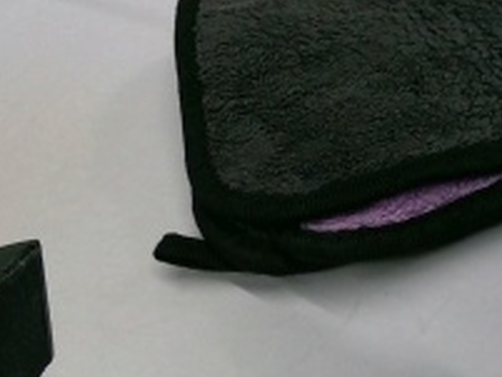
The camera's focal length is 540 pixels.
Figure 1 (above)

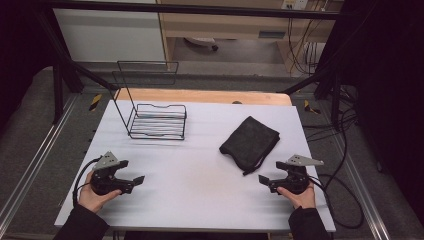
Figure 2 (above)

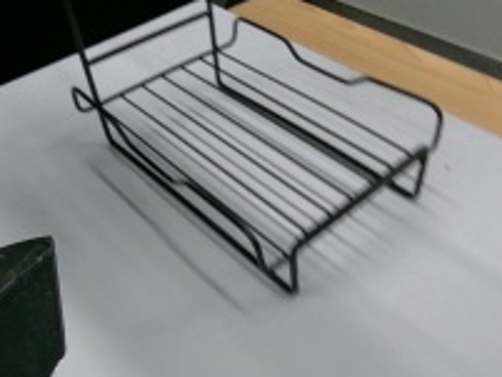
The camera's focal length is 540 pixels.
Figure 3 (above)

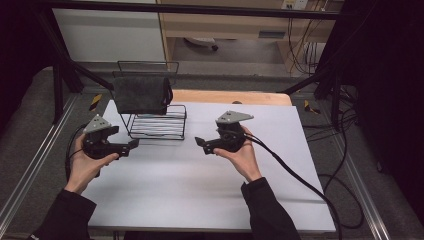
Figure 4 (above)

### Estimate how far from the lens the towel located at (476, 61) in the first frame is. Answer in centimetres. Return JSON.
{"value_cm": 17.8}

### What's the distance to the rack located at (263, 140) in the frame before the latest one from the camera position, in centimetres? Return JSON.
{"value_cm": 39.5}

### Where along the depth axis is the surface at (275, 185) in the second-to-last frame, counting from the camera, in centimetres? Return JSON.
{"value_cm": 35.8}

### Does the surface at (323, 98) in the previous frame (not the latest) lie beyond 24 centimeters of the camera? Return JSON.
{"value": true}

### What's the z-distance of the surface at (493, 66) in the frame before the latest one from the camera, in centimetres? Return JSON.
{"value_cm": 144.6}

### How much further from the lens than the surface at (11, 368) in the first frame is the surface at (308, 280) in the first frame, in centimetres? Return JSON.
{"value_cm": 8.1}

